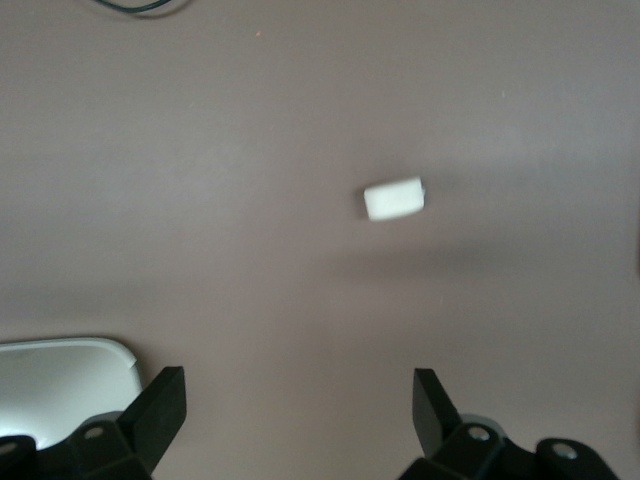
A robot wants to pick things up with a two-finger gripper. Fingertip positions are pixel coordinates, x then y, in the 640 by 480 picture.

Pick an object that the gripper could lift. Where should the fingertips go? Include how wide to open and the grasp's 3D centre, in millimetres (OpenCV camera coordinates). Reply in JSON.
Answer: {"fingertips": [[385, 174], [397, 221]], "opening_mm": 55, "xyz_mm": [77, -52, 438]}

